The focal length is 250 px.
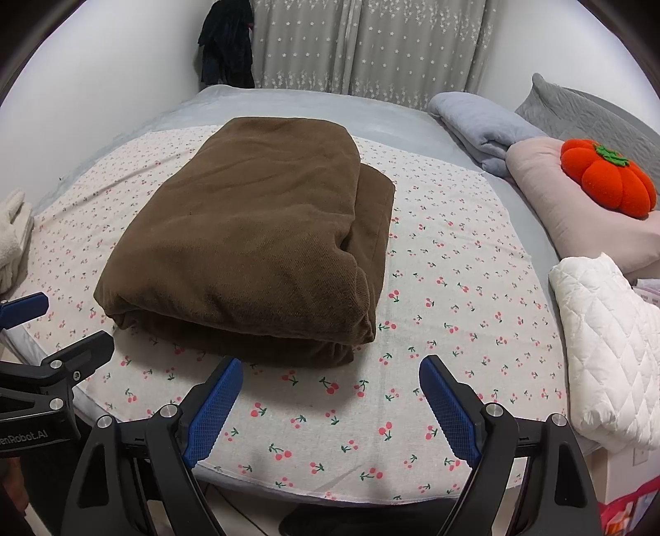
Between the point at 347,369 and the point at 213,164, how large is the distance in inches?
10.35

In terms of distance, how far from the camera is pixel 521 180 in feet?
2.04

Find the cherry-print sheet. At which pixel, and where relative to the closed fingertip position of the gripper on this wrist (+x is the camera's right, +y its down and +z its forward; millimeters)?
(446, 313), offset (140, -9, 164)

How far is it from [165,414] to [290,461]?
0.456 feet

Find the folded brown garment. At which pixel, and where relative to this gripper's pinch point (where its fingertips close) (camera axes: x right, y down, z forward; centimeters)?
(247,243), offset (-5.8, -6.9, 3.5)

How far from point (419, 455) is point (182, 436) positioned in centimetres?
19.9

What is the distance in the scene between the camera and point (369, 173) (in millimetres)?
285

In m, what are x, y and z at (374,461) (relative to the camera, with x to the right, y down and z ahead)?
(0.036, 0.143, 0.178)

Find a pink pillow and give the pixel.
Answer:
(548,198)

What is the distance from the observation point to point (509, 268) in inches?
14.35

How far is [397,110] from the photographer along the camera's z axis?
1067mm

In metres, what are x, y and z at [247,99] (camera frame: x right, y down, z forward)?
(-0.470, -1.072, 1.073)

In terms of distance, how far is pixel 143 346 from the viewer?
209 millimetres

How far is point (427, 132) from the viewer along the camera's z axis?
871 mm

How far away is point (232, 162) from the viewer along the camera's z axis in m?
0.24

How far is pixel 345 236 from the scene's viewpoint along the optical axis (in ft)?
0.68

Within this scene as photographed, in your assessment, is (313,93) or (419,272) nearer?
(419,272)

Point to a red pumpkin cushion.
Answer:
[606, 181]

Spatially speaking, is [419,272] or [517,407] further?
[419,272]

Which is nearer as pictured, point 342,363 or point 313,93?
point 342,363

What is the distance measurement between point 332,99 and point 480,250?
124.7 cm
